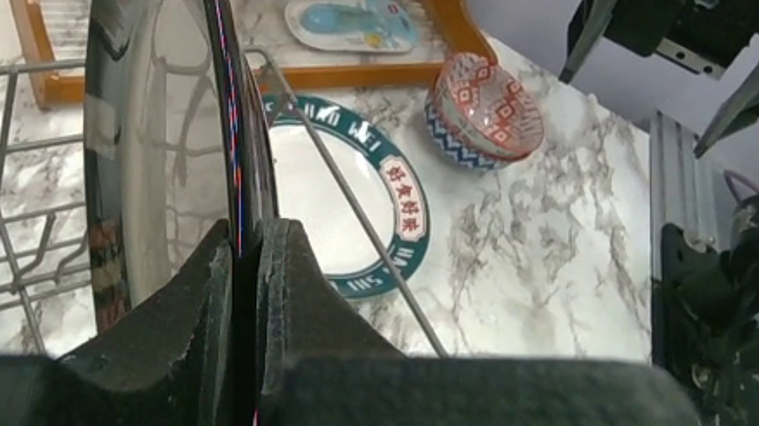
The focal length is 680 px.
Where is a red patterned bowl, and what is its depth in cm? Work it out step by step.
Location: (484, 106)
Edges: (443, 66), (530, 153)
Size in the image = √((530 − 443)² + (153 − 66)²) = 123 px
Actual size ≈ 11.6 cm
Distance = focal length × actual size ÷ size in the image = 680 × 11.6 ÷ 123 = 64.1 cm
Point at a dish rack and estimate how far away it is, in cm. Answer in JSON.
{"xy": [14, 276], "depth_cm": 40.3}
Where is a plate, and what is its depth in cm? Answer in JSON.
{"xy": [376, 168], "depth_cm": 61.4}
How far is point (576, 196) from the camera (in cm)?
72.4
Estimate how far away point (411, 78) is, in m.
0.708
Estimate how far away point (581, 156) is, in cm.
77.4
